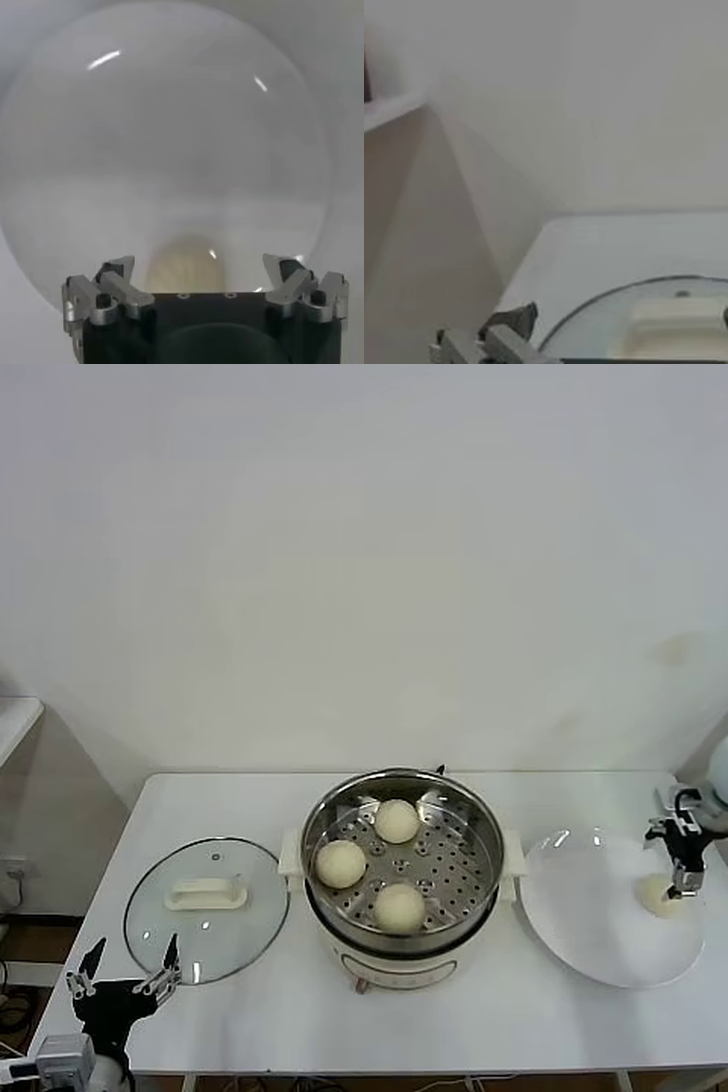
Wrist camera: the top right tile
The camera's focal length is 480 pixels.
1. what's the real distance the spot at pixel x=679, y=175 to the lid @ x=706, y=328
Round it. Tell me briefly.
Just about 0.33 metres.
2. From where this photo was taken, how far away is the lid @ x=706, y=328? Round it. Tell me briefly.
Around 0.37 metres.
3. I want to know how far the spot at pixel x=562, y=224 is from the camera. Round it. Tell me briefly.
0.71 metres.
